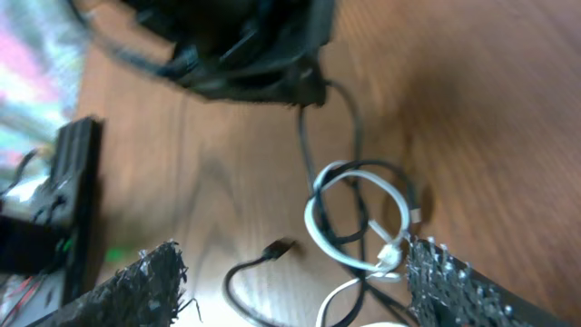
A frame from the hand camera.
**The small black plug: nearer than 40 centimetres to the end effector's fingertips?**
yes

